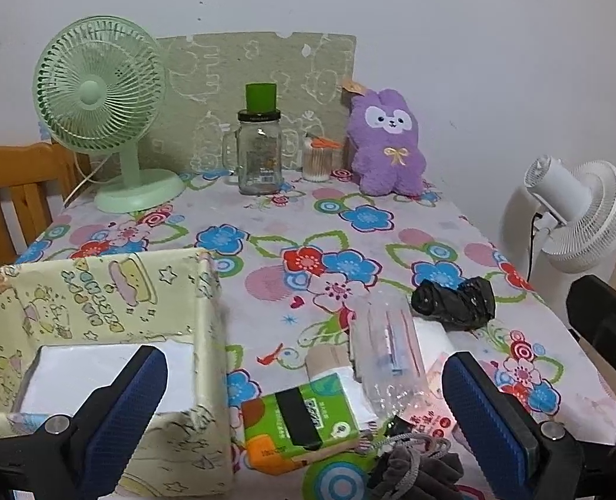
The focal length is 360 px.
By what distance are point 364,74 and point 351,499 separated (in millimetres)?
695

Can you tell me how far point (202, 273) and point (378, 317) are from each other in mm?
141

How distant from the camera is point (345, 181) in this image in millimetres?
679

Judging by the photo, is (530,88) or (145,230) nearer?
(145,230)

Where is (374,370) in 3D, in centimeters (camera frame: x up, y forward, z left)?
(-8.8, 25.2, -4.9)

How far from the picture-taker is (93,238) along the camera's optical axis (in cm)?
47.4

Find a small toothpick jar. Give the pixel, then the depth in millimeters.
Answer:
(319, 159), 654 millimeters

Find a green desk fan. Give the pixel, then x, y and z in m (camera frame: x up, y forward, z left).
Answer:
(100, 114), at (0.193, 0.428, 0.293)

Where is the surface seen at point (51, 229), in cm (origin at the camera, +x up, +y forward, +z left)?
(3.5, 49.6, 42.8)

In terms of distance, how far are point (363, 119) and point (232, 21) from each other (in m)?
0.314

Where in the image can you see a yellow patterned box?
(81, 336)

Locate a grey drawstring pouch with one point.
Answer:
(419, 479)

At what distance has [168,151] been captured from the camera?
690mm

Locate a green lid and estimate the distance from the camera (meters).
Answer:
(260, 98), 0.544 meters

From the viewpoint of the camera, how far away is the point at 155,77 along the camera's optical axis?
440mm

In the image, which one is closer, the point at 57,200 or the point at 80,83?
the point at 80,83

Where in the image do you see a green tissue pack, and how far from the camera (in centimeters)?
(304,426), 21.1 centimeters

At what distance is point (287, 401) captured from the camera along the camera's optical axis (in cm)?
22.9

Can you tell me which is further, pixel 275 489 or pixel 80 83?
pixel 80 83

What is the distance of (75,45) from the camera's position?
1.211 ft

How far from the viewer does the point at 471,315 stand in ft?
1.034

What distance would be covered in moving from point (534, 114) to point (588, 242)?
13.46 inches

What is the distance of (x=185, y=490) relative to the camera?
0.175 meters
